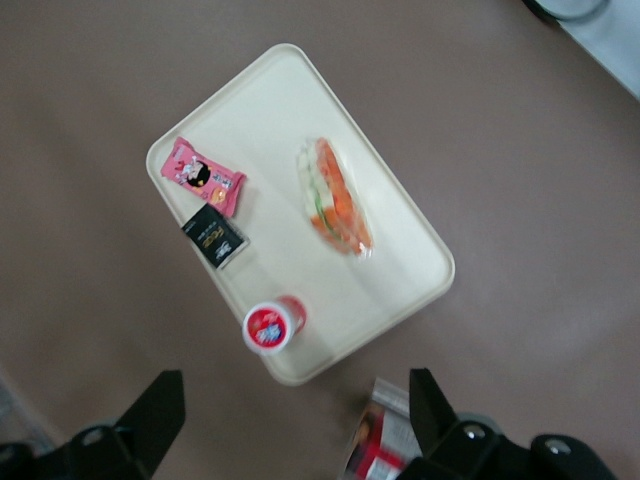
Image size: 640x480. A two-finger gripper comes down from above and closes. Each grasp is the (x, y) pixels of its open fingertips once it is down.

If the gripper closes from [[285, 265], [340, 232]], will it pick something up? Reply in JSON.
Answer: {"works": false, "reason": "finger_hits_object"}

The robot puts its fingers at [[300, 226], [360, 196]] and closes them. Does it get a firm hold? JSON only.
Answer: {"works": true}

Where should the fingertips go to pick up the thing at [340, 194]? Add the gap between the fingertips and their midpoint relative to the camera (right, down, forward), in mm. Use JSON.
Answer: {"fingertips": [[291, 214], [367, 196]], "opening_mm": 86, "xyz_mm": [5, -38, 420]}

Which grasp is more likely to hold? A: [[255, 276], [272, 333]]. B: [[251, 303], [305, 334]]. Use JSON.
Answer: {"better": "B", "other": "finger_hits_object"}

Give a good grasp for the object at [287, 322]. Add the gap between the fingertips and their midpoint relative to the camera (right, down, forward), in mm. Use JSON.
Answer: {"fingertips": [[259, 294], [292, 351]], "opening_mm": 75, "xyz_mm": [-56, 95, 444]}

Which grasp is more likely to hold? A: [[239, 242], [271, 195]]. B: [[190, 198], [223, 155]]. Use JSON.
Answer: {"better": "B", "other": "finger_hits_object"}

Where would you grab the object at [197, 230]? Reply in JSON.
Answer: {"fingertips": [[196, 204], [246, 216]]}

